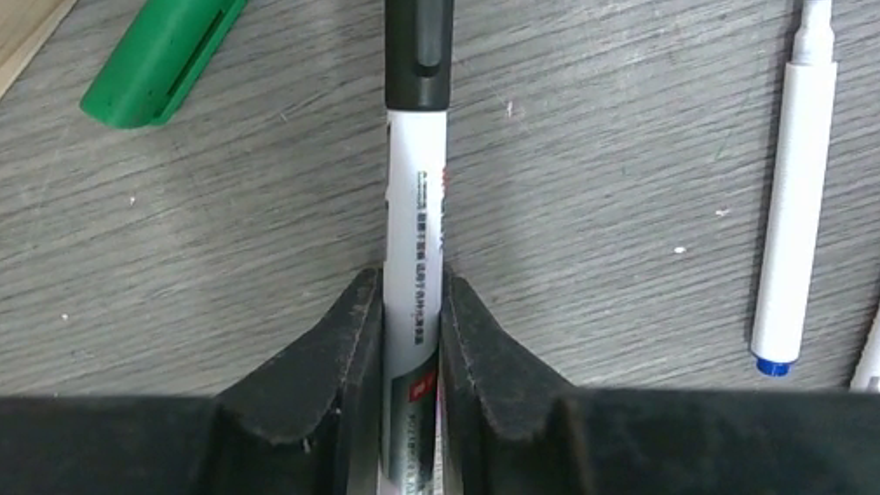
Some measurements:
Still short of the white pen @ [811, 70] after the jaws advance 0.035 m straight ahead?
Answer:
no
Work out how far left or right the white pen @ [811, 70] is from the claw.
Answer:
0.078 m right
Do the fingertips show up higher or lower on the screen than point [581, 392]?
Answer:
higher
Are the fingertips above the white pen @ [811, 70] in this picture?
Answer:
no
